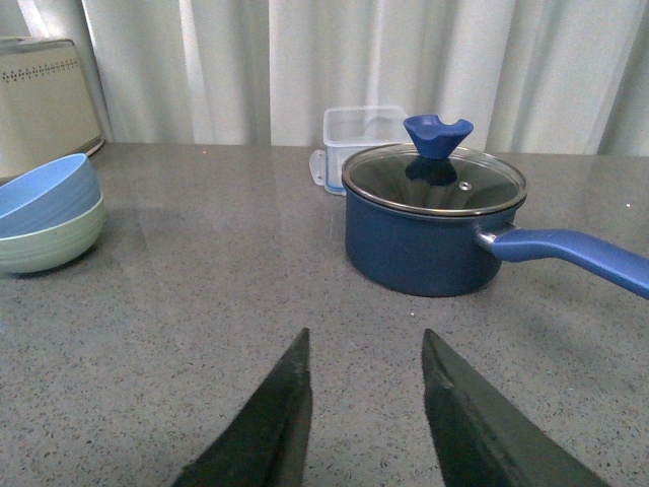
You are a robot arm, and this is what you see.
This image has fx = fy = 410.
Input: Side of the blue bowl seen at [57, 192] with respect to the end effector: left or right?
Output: Left
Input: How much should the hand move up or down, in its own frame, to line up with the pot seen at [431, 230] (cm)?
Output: Down 7.9 cm
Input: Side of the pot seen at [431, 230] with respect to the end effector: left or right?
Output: Right
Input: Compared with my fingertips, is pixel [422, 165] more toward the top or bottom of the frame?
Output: Top
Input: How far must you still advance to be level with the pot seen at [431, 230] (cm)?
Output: ~20.9 cm
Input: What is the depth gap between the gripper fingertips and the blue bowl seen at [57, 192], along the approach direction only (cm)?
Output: ~25.5 cm
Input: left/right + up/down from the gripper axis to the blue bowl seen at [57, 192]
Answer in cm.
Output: Left 24.6 cm / down 6.4 cm
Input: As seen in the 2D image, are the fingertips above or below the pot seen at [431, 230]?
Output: Below
